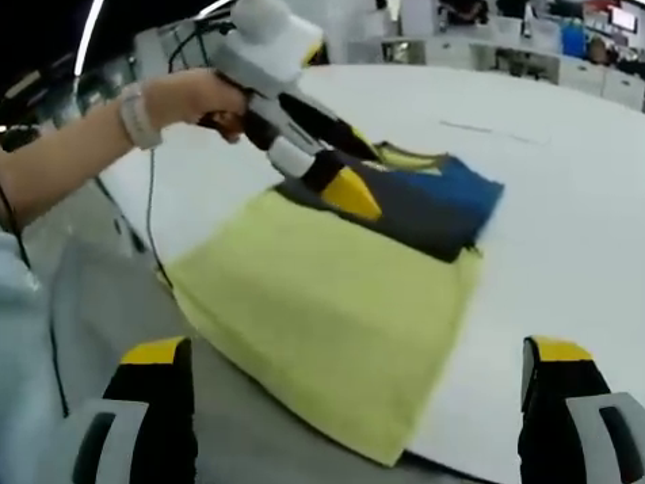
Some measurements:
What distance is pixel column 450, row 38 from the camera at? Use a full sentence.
Measured from the camera, pixel column 450, row 38 is 174.3 cm away.

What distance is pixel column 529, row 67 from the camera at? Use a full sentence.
Measured from the camera, pixel column 529, row 67 is 234.3 cm away.

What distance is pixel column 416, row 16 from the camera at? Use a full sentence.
Measured from the camera, pixel column 416, row 16 is 181.6 cm away.

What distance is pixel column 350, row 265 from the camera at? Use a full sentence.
Measured from the camera, pixel column 350, row 265 is 32.7 cm away.

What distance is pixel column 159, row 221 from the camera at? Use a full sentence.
Measured from the camera, pixel column 159, row 221 is 50.2 cm away.

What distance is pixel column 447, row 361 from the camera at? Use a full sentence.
Measured from the camera, pixel column 447, row 361 is 22.0 cm away.

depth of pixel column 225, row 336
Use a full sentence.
From where the picture was taken, pixel column 225, row 336 is about 29.1 cm away.

